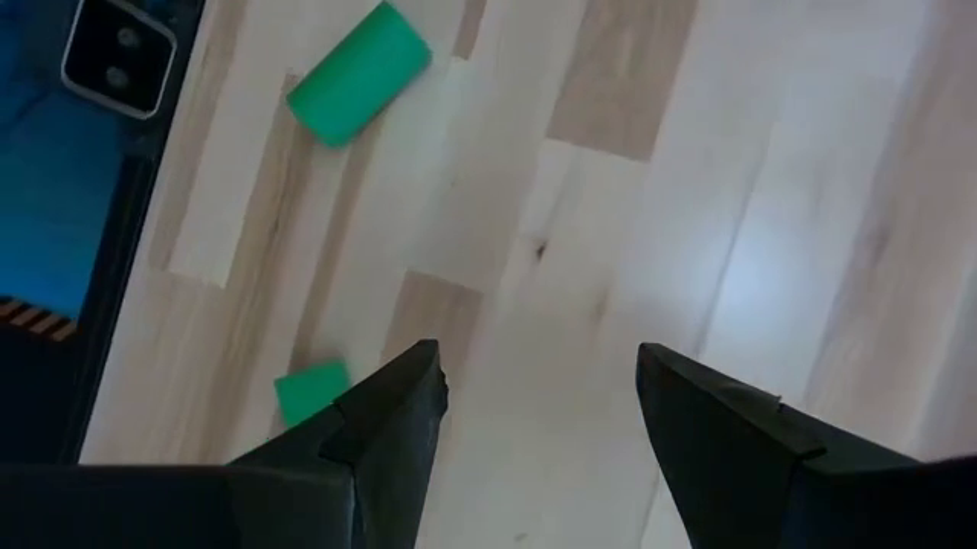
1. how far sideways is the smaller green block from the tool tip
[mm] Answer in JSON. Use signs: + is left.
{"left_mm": 92}
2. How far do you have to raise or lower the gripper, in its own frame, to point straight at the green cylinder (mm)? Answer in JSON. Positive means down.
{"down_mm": -64}
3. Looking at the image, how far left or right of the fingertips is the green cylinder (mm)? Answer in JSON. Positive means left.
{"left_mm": 67}
